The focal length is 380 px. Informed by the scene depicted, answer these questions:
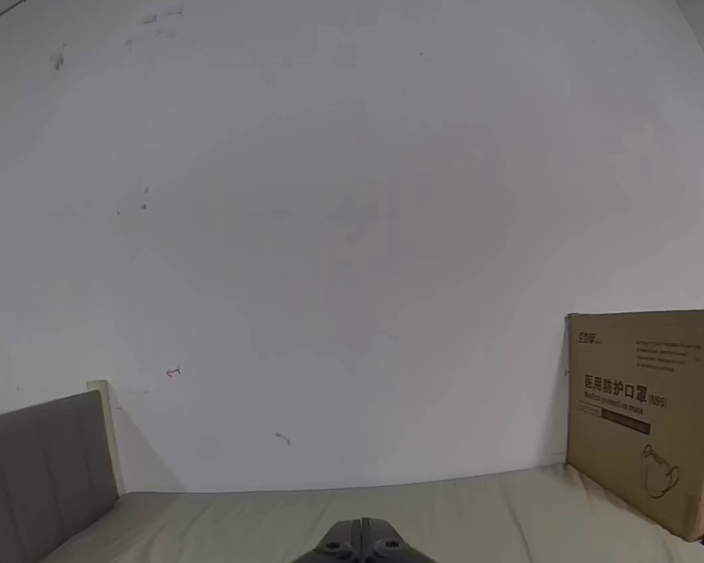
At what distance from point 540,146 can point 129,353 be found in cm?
152.8

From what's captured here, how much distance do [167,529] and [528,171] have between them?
4.984ft

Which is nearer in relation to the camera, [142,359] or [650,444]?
[650,444]

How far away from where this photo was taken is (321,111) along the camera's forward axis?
3.888 ft

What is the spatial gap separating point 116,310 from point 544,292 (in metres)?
1.39

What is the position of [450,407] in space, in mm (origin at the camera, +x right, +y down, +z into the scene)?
(299, 372, 1064)

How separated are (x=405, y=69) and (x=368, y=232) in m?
0.62

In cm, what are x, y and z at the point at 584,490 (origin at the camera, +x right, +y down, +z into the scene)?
(64.9, 53.9, 79.7)

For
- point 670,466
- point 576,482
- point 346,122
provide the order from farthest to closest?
point 346,122, point 576,482, point 670,466

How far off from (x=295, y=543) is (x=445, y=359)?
666 mm

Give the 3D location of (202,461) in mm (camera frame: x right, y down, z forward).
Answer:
(-480, 546, 1032)

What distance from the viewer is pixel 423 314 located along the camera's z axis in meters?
1.10

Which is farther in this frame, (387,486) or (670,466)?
(387,486)

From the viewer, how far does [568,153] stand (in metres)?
1.18

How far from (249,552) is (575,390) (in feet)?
3.47

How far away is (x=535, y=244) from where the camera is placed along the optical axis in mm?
1135

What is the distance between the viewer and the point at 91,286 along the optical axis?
110.4cm

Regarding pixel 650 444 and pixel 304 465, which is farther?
pixel 304 465

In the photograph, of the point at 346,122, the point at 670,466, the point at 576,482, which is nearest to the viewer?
the point at 670,466

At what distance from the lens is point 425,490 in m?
0.94

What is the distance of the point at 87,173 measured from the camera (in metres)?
1.16

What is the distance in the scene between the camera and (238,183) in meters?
1.15

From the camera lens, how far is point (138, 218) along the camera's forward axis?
44.66 inches
